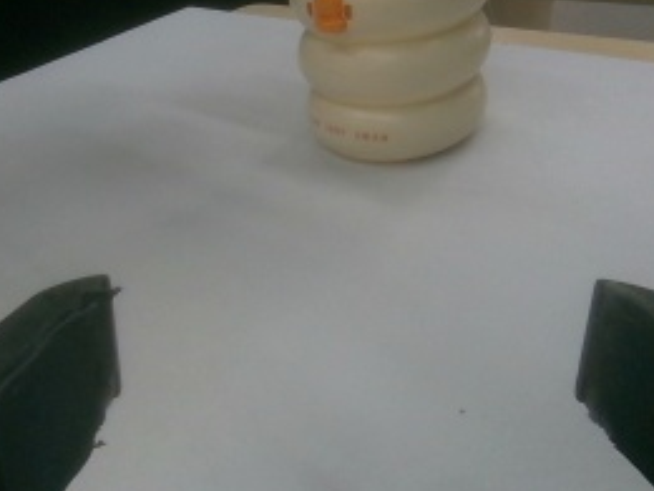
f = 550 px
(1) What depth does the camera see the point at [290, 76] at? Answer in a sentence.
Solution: Relative to the camera, the point at [290, 76] sits at a depth of 42.1 centimeters.
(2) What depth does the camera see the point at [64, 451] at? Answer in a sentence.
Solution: Relative to the camera, the point at [64, 451] sits at a depth of 7.0 centimeters.
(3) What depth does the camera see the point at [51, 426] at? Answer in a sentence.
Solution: Relative to the camera, the point at [51, 426] sits at a depth of 6.7 centimeters.
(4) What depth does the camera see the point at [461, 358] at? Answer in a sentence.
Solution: Relative to the camera, the point at [461, 358] sits at a depth of 19.7 centimeters.
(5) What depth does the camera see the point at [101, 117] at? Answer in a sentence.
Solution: Relative to the camera, the point at [101, 117] sits at a depth of 40.1 centimeters.
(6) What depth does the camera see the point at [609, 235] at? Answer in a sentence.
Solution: Relative to the camera, the point at [609, 235] sits at a depth of 24.1 centimeters.
